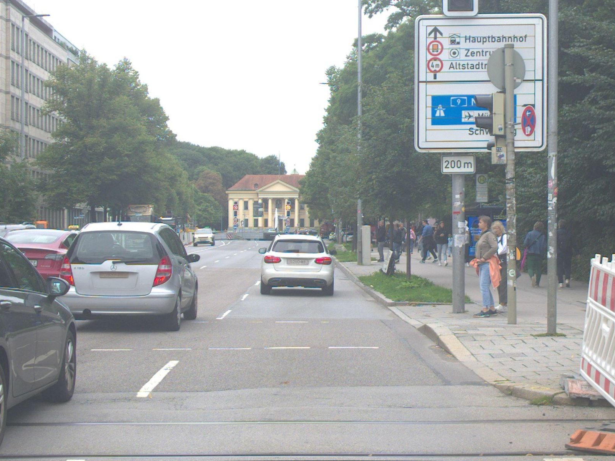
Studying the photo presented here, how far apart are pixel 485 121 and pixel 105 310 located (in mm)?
8514

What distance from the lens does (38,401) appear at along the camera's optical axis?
10500 mm

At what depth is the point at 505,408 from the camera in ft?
35.1

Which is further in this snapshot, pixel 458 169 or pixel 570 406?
pixel 458 169

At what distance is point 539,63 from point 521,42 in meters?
0.49

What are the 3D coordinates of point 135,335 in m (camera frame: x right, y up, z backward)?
(-2.34, -1.42, -17.91)

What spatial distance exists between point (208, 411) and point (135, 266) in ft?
24.5

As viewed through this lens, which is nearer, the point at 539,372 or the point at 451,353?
the point at 539,372

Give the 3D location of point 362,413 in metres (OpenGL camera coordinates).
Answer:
(0.43, -1.42, -10.29)

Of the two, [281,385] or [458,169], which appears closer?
[281,385]

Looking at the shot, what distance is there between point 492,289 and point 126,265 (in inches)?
296

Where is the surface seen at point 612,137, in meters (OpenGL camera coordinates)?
(6.96, 2.12, -29.98)

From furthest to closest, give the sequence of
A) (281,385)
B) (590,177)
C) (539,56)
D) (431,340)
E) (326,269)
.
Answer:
(590,177)
(326,269)
(539,56)
(431,340)
(281,385)

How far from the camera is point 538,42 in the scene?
23186 millimetres

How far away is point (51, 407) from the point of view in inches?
415

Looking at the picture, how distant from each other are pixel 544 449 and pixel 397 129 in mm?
26232

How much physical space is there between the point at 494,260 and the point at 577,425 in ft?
42.4

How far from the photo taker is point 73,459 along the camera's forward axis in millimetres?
8368

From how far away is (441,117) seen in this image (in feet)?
76.7

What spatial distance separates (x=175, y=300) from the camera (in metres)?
18.0

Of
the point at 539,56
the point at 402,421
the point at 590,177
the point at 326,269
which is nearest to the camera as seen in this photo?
the point at 402,421

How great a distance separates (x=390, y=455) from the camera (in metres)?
8.59

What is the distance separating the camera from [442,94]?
76.7 ft
